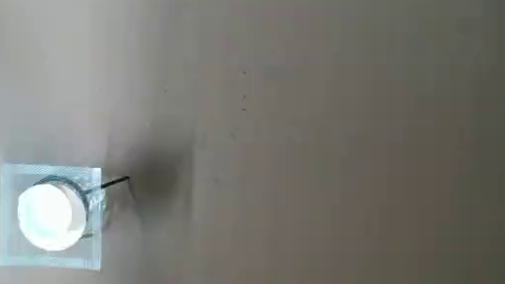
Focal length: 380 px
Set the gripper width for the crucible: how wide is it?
Approximately 8.0 cm.
